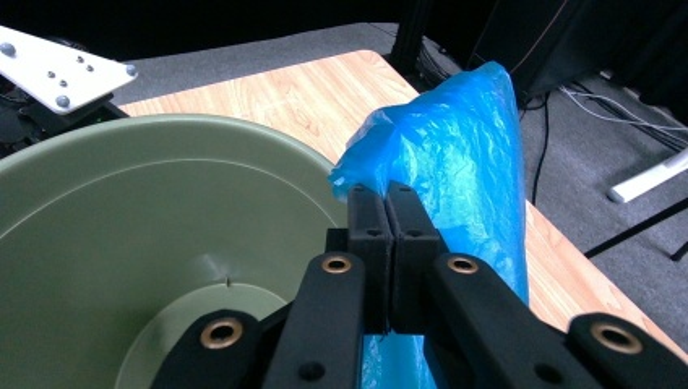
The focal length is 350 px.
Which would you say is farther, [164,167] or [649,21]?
[649,21]

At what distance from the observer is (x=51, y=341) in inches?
8.79

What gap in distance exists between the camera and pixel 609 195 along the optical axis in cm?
132.7

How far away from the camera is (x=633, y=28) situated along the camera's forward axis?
5.293ft

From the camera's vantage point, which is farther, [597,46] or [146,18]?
[597,46]

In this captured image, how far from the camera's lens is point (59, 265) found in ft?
0.702

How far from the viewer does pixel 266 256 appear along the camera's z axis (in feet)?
0.999

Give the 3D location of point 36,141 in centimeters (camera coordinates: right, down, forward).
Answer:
(-20.0, -3.4, 22.8)

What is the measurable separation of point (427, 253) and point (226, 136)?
0.174 meters

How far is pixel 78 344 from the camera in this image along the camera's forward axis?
245 millimetres

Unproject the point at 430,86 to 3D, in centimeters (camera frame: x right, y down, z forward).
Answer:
(39.3, -48.3, 158.3)

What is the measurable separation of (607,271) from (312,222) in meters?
1.269

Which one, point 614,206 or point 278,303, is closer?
point 278,303

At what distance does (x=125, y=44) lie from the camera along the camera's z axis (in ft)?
3.897

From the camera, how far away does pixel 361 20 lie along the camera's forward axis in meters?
1.589

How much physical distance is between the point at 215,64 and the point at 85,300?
1.380 metres

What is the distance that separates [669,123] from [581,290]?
1818 millimetres

